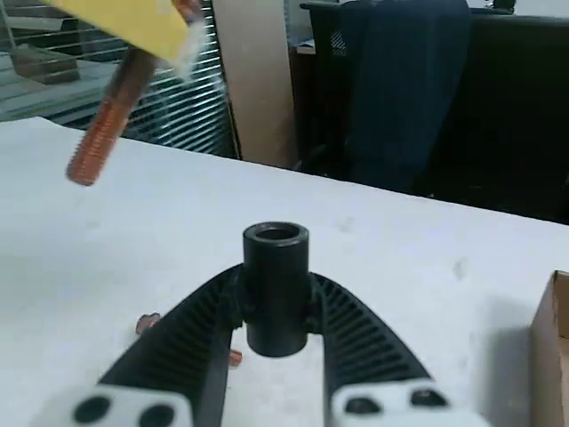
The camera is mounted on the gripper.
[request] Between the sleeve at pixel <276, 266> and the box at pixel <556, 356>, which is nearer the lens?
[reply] The closer one is the sleeve.
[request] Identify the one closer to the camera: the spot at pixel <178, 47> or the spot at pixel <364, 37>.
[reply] It's the spot at pixel <178, 47>.
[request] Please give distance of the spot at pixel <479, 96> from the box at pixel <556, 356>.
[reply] Approximately 14.4 inches.
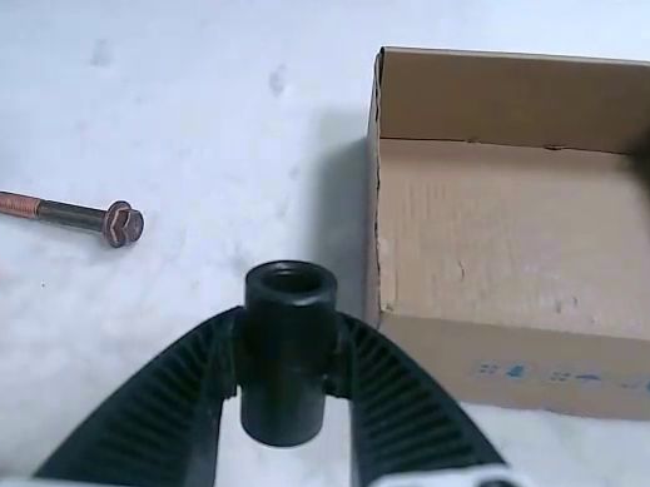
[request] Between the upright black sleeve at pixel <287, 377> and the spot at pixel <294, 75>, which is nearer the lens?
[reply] The closer one is the upright black sleeve at pixel <287, 377>.
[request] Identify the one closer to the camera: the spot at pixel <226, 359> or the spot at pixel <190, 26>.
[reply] It's the spot at pixel <226, 359>.
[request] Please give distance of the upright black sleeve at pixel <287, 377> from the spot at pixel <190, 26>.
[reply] Approximately 11.5 inches.
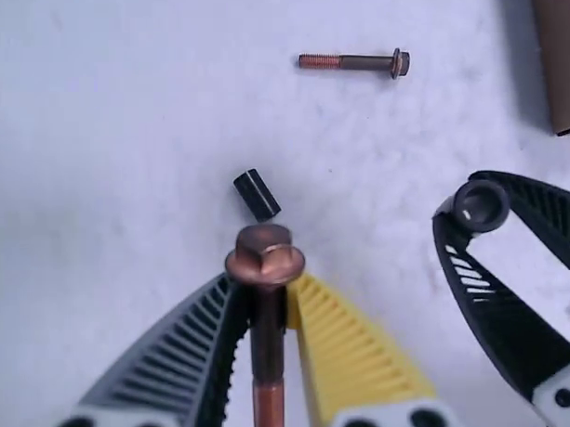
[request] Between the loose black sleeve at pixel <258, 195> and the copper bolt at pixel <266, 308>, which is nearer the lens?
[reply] The closer one is the copper bolt.
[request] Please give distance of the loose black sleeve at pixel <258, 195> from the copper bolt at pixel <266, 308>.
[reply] Approximately 6.5 inches.
